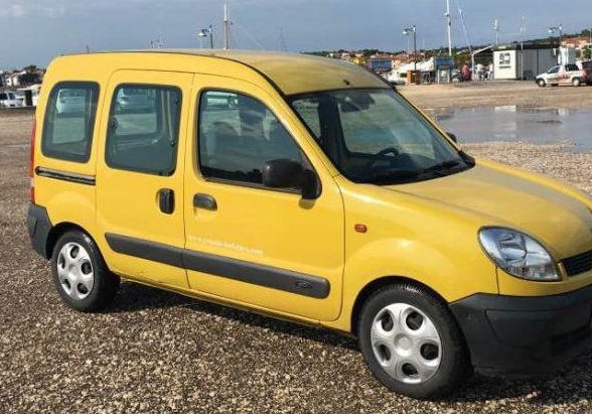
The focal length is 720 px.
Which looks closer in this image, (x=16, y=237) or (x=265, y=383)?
(x=265, y=383)

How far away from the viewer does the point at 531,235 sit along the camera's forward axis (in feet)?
12.3

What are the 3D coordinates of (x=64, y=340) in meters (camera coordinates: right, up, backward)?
(-1.66, -0.96, -5.14)

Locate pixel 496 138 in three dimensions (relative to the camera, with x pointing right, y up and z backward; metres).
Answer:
(5.18, 1.77, -18.42)

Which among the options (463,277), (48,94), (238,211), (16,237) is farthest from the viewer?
(16,237)

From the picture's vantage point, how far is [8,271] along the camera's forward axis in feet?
23.2

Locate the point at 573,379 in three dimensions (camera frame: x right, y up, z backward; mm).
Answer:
(1629, -1011, -4189)

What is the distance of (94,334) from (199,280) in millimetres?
1026

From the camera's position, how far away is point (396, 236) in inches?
154

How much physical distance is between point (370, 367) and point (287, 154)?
1.36 metres

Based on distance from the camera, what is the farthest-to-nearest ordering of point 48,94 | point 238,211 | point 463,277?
point 48,94
point 238,211
point 463,277

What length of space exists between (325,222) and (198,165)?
1.06m

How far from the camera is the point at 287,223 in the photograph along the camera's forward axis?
4.29 meters

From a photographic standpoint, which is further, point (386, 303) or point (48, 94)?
point (48, 94)

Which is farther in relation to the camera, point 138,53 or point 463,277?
point 138,53

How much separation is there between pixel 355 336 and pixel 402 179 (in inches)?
38.8

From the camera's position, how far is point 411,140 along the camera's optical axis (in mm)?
4854

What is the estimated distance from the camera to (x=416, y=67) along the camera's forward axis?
79811mm

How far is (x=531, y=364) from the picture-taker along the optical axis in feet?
12.1

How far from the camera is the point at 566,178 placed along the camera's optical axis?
11.3 m

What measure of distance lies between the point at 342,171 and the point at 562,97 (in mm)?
34905

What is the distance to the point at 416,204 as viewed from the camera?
3913 millimetres

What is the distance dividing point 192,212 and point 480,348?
2065 millimetres
